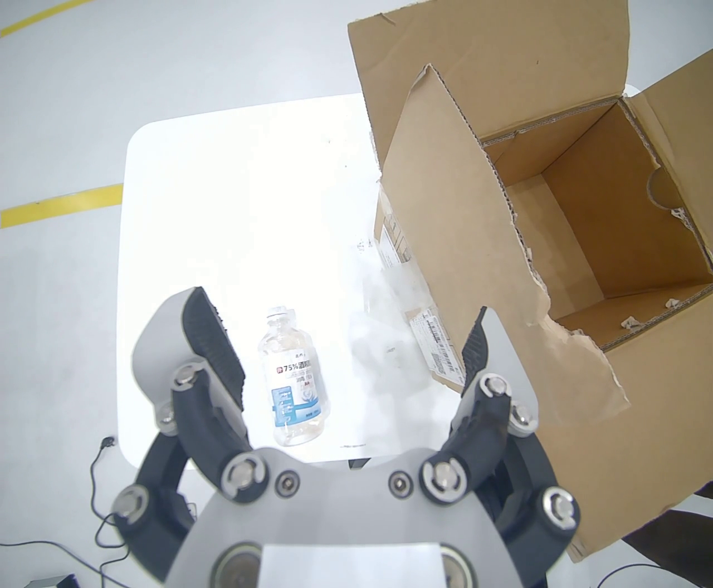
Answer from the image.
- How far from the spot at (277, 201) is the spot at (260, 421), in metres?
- Approximately 0.347 metres.
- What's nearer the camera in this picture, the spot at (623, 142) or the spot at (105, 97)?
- That would be the spot at (623, 142).
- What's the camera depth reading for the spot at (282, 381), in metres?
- Looks like 0.334 metres.
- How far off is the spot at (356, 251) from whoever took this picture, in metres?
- Maybe 0.424 metres.
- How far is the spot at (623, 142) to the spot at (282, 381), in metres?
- The distance is about 0.515 metres.
